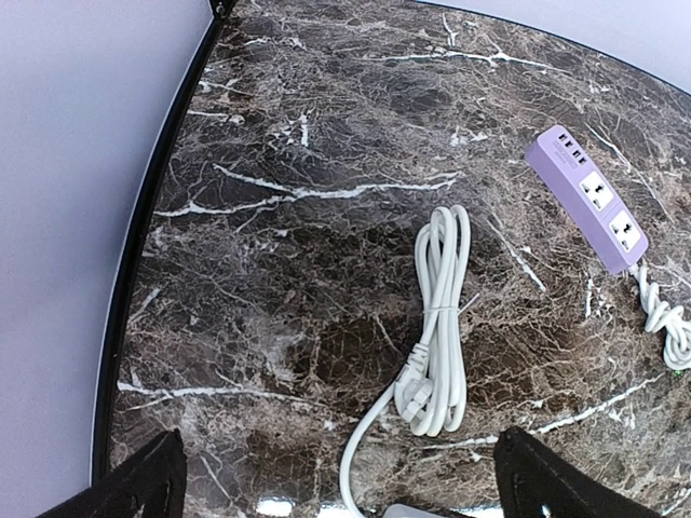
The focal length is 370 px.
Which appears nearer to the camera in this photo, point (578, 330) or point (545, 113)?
point (578, 330)

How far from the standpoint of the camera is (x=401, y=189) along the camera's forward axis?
12.85 inches

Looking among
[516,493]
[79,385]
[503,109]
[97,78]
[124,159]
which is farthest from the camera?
[503,109]

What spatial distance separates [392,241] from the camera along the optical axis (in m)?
0.313

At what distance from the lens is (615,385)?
27.3 cm

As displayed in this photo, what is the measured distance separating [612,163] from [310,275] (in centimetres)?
37.3

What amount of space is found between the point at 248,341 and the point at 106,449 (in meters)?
0.172

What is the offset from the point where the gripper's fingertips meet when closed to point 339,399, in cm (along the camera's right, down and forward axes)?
(0.0, 5.4, 18.3)

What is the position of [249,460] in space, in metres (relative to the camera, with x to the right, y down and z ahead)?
(-0.069, 0.158, 0.259)

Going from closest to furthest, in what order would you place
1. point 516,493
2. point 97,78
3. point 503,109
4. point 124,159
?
point 516,493, point 97,78, point 124,159, point 503,109

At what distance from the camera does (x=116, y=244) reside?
1.126ft

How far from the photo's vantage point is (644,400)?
0.267 m

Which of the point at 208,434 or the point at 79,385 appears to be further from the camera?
the point at 79,385

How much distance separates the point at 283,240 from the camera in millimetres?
312

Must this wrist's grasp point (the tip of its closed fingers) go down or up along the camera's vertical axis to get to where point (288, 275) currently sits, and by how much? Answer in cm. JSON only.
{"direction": "up", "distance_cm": 4.1}

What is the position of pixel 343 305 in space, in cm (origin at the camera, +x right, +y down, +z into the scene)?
(0.6, 3.7, 29.7)

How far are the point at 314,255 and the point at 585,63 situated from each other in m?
0.472

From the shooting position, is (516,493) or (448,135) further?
(448,135)

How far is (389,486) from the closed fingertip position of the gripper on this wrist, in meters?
0.208

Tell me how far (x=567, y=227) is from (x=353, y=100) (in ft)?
0.824

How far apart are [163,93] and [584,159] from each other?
475 mm

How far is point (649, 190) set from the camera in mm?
336

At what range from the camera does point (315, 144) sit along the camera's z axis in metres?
0.340

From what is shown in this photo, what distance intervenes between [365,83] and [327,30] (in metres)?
0.102

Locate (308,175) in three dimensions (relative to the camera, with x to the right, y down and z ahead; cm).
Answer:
(-2.6, -7.7, 33.0)

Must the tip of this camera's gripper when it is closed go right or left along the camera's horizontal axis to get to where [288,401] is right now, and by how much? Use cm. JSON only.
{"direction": "left", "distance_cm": 4.0}

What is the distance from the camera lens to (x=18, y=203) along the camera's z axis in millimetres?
201
